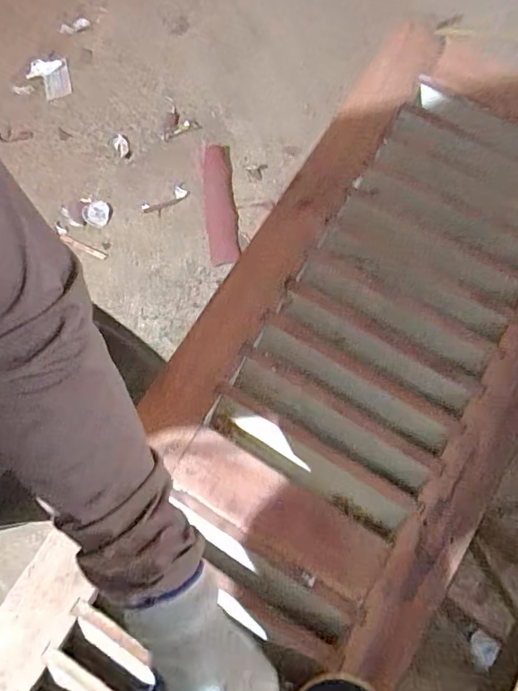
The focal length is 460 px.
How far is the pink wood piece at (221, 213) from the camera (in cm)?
140.6
